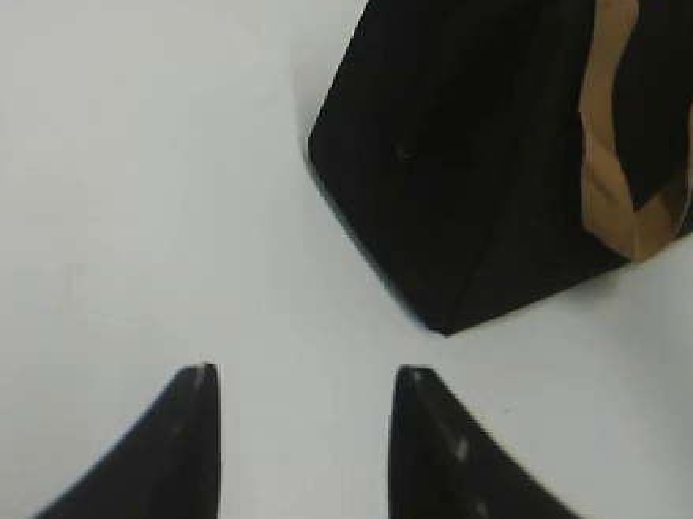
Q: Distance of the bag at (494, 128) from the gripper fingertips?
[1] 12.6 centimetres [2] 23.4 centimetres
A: 2
